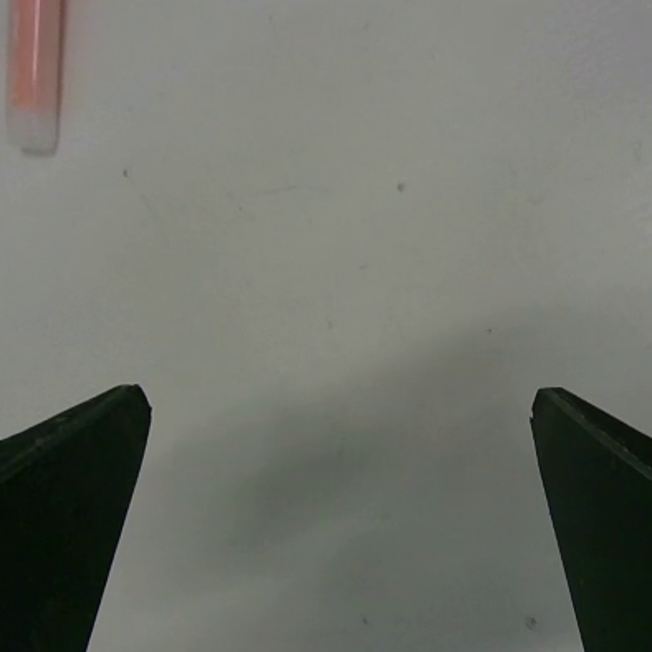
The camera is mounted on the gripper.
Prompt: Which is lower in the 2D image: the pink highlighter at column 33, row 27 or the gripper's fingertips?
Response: the gripper's fingertips

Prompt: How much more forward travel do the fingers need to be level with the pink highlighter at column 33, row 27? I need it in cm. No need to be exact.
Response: approx. 19 cm

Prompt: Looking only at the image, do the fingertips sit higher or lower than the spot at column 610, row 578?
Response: higher

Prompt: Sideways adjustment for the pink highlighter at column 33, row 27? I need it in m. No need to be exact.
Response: left 0.13 m

